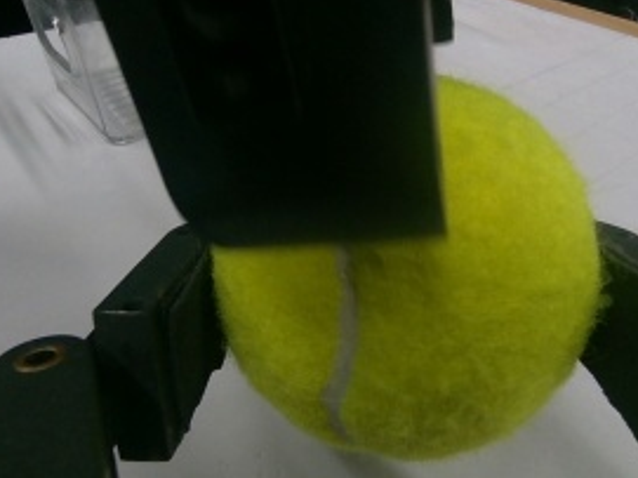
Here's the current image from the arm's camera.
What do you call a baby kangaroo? A joey
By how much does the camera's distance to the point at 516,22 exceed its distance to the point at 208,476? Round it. ~26cm.
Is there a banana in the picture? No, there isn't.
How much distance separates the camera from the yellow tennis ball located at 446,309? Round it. ~5cm.
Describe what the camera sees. A fuzzy yellow-green tennis ball sits between the dark jaws of a gripper, with a black part hanging over the top of the view. The surface behind it is pale, and a clear container stands near the top left corner.
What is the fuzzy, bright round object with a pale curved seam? A tennis ball
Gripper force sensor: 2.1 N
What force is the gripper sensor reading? 2.1 N
